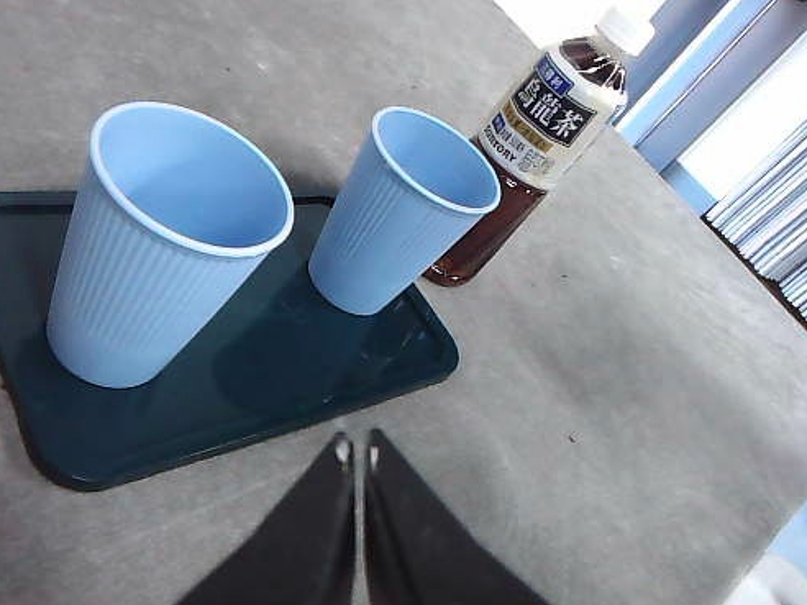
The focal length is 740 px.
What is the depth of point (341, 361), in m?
0.426
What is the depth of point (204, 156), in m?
0.333
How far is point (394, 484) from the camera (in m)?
0.100
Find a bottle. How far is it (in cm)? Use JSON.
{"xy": [568, 97], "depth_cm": 42.3}
